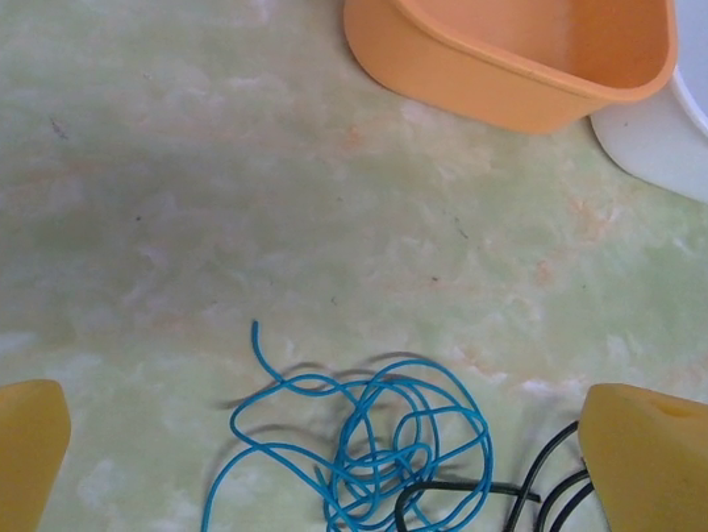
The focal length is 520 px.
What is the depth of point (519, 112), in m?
0.25
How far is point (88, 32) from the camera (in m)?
0.23
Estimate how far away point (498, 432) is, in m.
0.23
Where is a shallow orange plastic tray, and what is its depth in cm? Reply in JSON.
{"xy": [517, 15], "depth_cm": 31.4}
